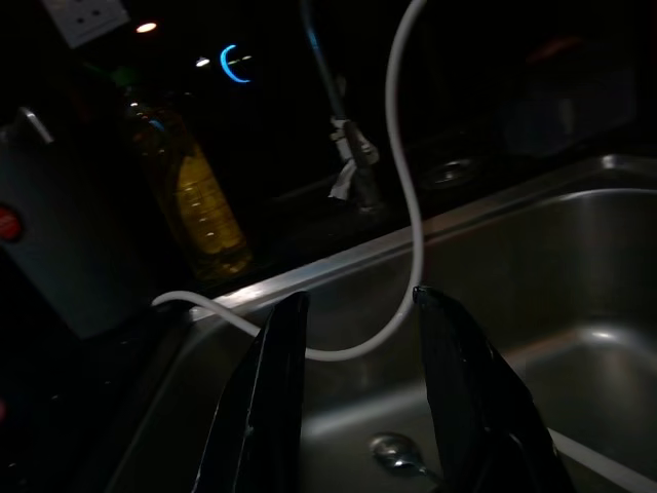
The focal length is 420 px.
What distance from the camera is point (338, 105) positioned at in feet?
1.50

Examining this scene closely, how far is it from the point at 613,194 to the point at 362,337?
0.982 feet

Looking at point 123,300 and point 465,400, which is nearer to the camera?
point 465,400

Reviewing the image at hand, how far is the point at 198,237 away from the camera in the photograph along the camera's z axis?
0.51 metres

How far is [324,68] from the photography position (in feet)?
1.44

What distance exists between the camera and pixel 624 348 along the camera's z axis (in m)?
0.43

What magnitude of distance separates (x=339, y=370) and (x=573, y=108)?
38.9 centimetres

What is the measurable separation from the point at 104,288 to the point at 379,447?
1.176 ft

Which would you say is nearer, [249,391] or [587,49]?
[249,391]

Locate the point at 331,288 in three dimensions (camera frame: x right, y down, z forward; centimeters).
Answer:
(0.4, 5.4, 46.9)

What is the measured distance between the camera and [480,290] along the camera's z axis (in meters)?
0.46

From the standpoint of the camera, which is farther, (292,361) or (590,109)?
(590,109)

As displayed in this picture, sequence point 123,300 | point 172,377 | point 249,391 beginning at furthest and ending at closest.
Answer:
1. point 123,300
2. point 172,377
3. point 249,391

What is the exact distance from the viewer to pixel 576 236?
0.43m

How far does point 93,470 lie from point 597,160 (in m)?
0.54

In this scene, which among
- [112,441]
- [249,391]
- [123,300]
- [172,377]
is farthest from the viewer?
[123,300]

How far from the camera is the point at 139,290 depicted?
0.49 metres

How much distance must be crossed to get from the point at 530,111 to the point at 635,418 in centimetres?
32.0

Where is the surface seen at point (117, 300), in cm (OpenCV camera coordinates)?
(-24.0, 6.9, 46.9)

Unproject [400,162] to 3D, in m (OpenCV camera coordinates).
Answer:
(0.078, -0.082, 0.435)

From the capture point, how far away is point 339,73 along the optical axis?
0.50 meters

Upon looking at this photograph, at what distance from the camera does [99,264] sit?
45.7 centimetres

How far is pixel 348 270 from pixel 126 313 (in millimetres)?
262
